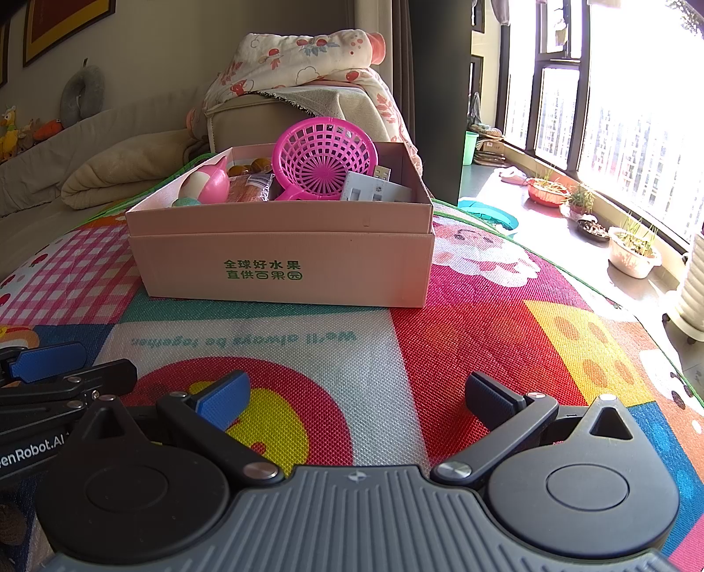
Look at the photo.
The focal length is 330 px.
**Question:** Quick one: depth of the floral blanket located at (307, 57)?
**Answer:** 42.6 centimeters

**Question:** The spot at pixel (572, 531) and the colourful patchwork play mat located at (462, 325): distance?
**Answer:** 15.9 centimeters

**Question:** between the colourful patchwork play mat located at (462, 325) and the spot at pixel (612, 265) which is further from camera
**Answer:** the spot at pixel (612, 265)

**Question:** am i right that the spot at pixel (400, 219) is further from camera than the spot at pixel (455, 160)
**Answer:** no

